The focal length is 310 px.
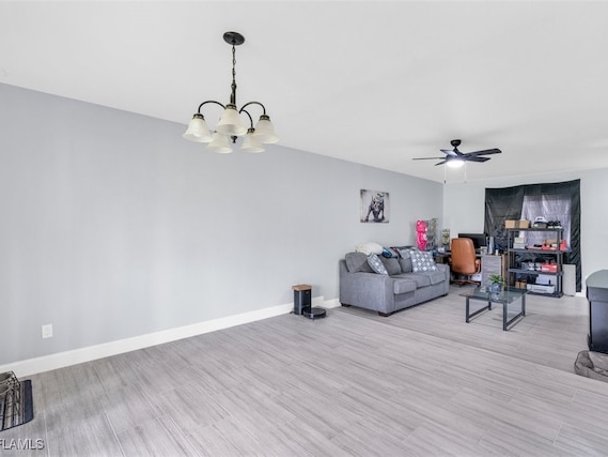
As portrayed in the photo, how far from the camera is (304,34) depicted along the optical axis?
6.09 feet

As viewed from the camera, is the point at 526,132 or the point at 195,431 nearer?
the point at 195,431

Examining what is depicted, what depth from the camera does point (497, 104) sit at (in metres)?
2.81

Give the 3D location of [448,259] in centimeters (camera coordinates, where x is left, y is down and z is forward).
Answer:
(-334, 71, 704)

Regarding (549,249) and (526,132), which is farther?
(549,249)

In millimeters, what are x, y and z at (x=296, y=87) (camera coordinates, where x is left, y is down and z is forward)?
(59, -1172, 2569)

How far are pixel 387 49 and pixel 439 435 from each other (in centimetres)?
244

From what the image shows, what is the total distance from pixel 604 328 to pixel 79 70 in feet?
16.7

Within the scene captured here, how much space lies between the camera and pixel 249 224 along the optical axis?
13.4ft

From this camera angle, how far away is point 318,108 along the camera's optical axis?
9.97 ft

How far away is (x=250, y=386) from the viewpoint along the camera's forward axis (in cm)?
248

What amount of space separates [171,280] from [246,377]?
143cm

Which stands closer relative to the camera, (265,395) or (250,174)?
(265,395)

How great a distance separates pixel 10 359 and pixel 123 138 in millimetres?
2141

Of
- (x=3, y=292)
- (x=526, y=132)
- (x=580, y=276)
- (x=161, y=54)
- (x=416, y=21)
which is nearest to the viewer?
(x=416, y=21)

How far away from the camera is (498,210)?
22.0 feet

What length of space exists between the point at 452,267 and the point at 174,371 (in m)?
5.80

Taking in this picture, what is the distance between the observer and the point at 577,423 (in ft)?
6.40

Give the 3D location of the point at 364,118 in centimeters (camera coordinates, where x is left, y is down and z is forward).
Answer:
(-66, -118, 329)

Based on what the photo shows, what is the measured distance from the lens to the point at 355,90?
261cm

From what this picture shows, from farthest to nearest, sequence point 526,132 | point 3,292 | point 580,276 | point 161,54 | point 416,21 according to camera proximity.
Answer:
1. point 580,276
2. point 526,132
3. point 3,292
4. point 161,54
5. point 416,21

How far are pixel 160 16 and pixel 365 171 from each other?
173 inches

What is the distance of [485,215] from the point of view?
22.7 ft
